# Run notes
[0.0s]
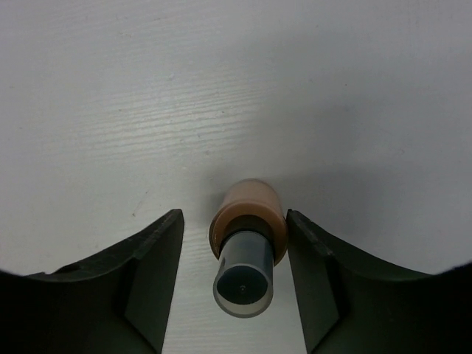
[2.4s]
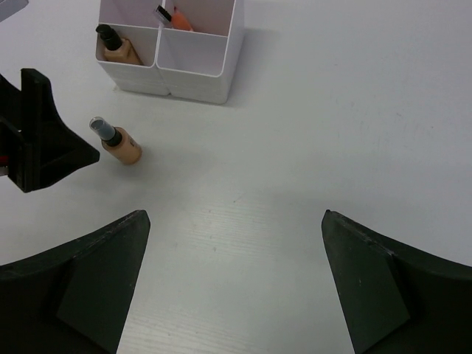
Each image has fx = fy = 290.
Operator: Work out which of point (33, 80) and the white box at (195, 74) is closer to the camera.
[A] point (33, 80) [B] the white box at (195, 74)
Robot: [A] point (33, 80)
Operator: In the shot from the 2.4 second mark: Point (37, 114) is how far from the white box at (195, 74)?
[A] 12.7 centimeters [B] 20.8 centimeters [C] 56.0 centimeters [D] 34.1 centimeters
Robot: [B] 20.8 centimeters
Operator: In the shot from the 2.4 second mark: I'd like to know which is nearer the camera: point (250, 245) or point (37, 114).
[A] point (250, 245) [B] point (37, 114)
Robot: [B] point (37, 114)
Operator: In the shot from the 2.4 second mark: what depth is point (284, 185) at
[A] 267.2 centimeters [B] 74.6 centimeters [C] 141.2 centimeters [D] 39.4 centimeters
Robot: [D] 39.4 centimeters
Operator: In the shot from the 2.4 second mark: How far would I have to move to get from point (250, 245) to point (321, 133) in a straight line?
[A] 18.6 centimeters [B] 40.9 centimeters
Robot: [A] 18.6 centimeters
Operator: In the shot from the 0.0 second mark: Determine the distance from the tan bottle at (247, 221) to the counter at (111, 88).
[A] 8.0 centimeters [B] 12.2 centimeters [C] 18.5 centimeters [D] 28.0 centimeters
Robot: [B] 12.2 centimeters
